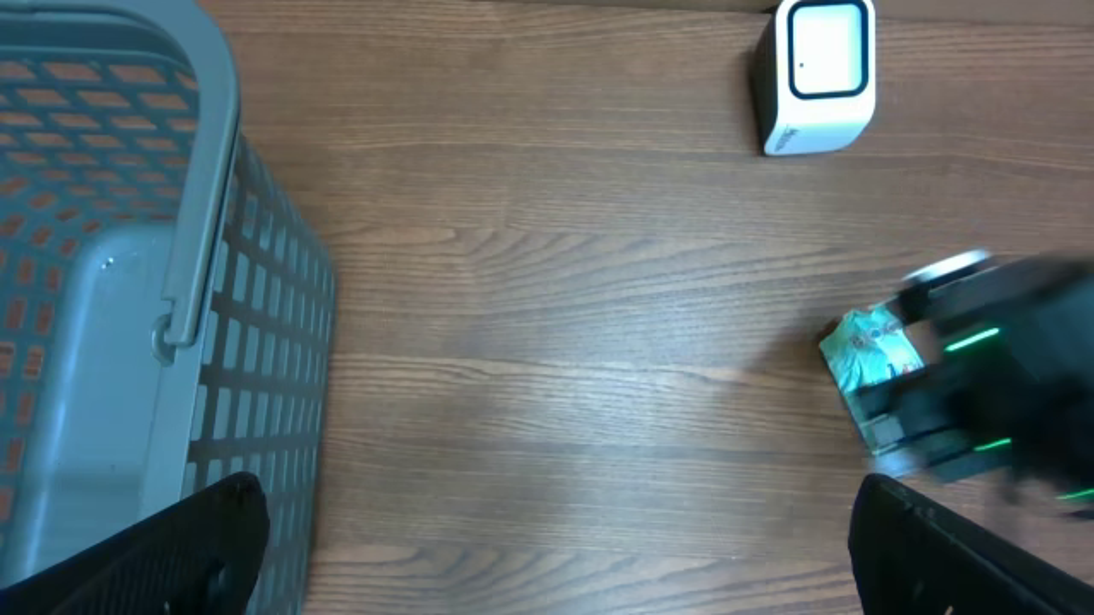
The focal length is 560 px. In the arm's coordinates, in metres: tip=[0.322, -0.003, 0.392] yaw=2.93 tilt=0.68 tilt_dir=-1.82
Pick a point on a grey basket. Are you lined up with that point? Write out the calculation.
Grey basket: at (168, 275)
Spot straight below the gripper: (532, 449)
Gap right in the image ≈ -0.150 m
Gap up in the image ≈ 0.072 m
Image right, in the arm's axes = (cos(yaw), sin(yaw)) = (cos(2.93), sin(2.93)) = (-0.978, 0.210)
Image up, in the arm's axes = (-sin(yaw), cos(yaw)) = (-0.210, -0.978)
Move = gap right × image right + gap up × image up = -0.150 × (-0.978, 0.210) + 0.072 × (-0.210, -0.978) = (0.132, -0.102) m
Target = tip + move = (0.322, -0.003) + (0.132, -0.102) = (0.454, -0.105) m
Distance to move = √(0.132² + (-0.102)²) = 0.167 m
Lined up (within 0.02 m)? 0.167 ≥ 0.02, so no
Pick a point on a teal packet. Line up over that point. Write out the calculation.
Teal packet: at (867, 351)
Spot straight below the gripper: (532, 449)
Gap right in the image ≈ 0.223 m
Gap up in the image ≈ 0.069 m
Image right, in the arm's axes = (cos(yaw), sin(yaw)) = (cos(2.93), sin(2.93)) = (-0.978, 0.210)
Image up, in the arm's axes = (-sin(yaw), cos(yaw)) = (-0.210, -0.978)
Move = gap right × image right + gap up × image up = 0.223 × (-0.978, 0.210) + 0.069 × (-0.210, -0.978) = (-0.233, -0.021) m
Target = tip + move = (0.322, -0.003) + (-0.233, -0.021) = (0.089, -0.024) m
Distance to move = √((-0.233)² + (-0.021)²) = 0.234 m
Lined up before moving (within 0.02 m)? 0.234 ≥ 0.02, so no
